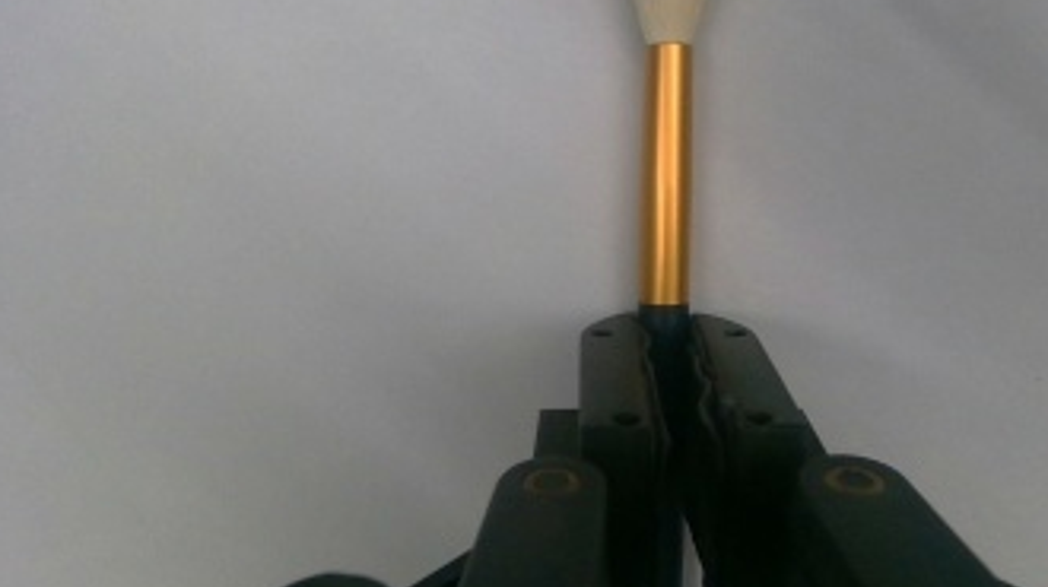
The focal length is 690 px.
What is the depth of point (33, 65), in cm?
10.4
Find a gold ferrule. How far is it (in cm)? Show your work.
Position in the image: (665, 191)
Opposite edges: (663, 46), (663, 303)
Span in pixels = 303 - 46 = 257 px
Real span ≈ 3.6 cm
Distance from the camera = focal length * real span / span in pixels = 690 * 3.6 / 257 = 9.7 cm
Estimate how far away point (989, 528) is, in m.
0.116
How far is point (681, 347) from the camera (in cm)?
9.7
